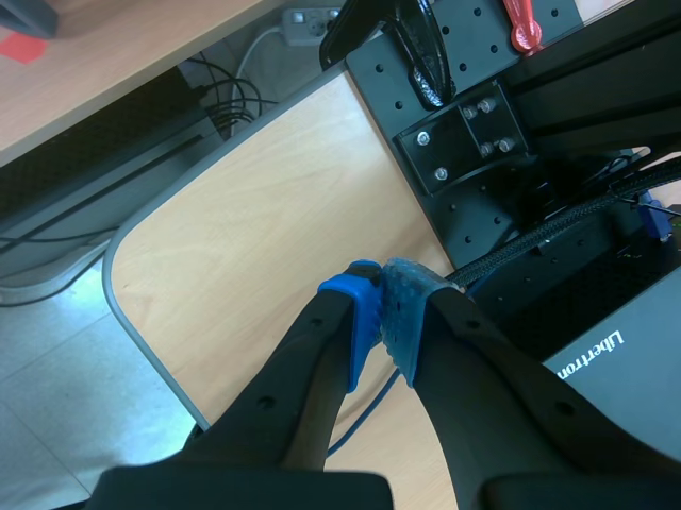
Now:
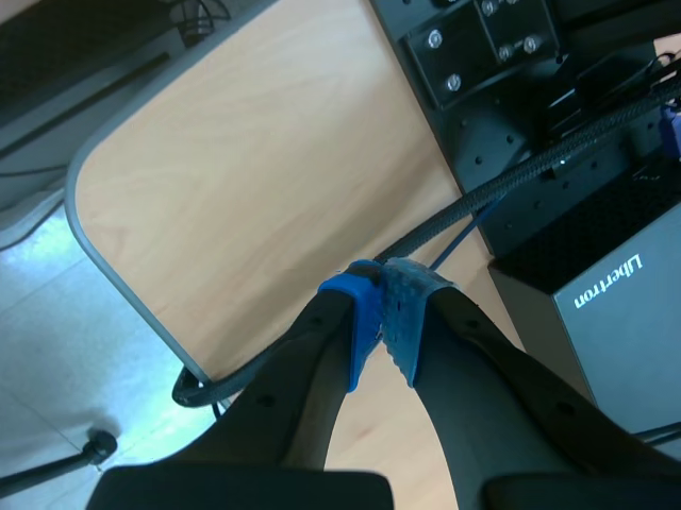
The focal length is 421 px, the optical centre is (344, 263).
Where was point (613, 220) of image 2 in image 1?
[596, 296]
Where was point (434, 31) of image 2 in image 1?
[422, 132]
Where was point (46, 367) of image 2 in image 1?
[72, 412]
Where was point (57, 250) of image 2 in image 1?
[92, 300]
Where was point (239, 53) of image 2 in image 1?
[256, 152]
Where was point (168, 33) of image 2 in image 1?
[203, 120]
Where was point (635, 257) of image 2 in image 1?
[616, 333]
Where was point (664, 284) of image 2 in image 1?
[648, 359]
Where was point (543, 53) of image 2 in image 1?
[517, 152]
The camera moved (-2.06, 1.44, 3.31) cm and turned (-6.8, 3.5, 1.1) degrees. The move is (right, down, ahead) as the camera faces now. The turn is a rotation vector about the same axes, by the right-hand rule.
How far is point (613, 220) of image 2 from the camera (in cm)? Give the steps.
In image 1: (596, 296)
Lens distortion: small
Corrected for the turn = (596, 296) rotated by (6.8, -3.5, -1.1) degrees = (562, 241)
Shift in x = 562 − 613 = -51 px
Pixels from centre = 562 − 344 = 218 px
Depth = (focal length × move right − pixels from centre × move ahead) ÷ shift = (421 × (-2.06) − 218 × 3.31) ÷ (-51) = (-867.26 − 721.58) ÷ (-51) = -1588.84 ÷ (-51) = 31.2 cm
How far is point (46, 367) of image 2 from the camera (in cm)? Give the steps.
In image 1: (72, 412)
Lens distortion: small
Corrected for the turn = (72, 412) rotated by (6.8, -3.5, -1.1) degrees = (47, 368)
Shift in x = 47 − 46 = 1 px, too small to triangulate
Depth ≈ 106.4 cm
